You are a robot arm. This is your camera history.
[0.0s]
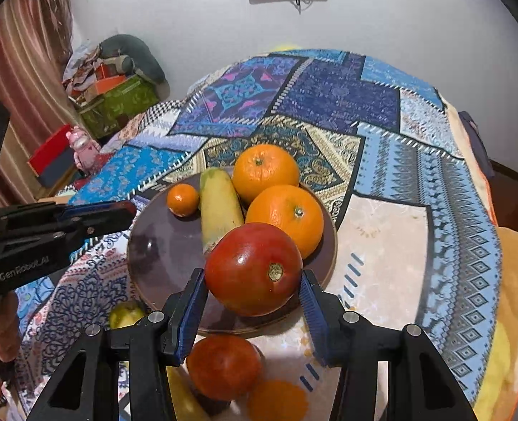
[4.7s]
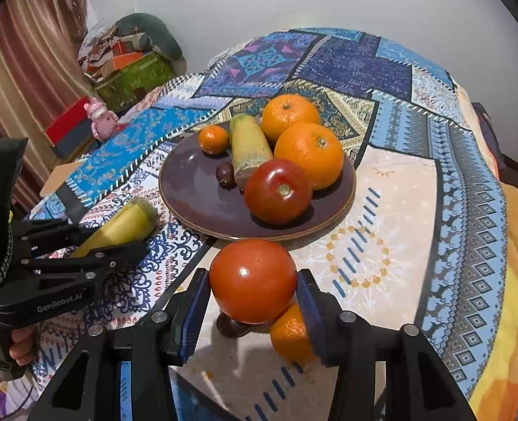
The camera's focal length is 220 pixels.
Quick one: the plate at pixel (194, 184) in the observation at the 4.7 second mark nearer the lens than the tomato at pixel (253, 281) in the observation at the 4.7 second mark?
No.
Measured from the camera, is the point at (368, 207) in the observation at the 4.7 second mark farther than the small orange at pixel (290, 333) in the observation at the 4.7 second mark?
Yes.
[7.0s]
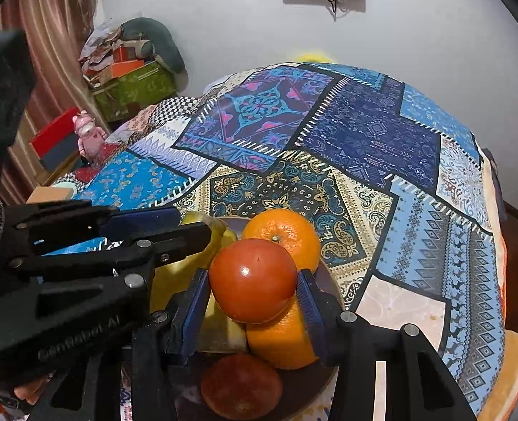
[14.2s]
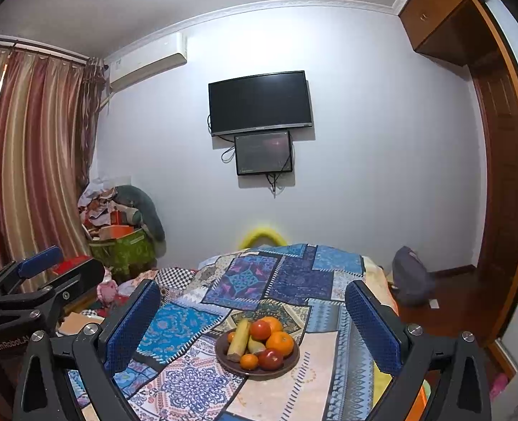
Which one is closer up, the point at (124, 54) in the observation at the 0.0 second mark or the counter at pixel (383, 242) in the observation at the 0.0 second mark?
counter at pixel (383, 242) in the observation at the 0.0 second mark
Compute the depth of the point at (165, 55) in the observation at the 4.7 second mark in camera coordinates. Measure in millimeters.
1170
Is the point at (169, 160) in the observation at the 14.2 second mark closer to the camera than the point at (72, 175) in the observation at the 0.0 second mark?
No.
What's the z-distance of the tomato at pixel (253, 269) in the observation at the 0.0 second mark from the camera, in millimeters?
95
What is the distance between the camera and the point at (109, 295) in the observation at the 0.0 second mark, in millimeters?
165
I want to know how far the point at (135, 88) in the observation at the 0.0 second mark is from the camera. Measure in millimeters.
1177
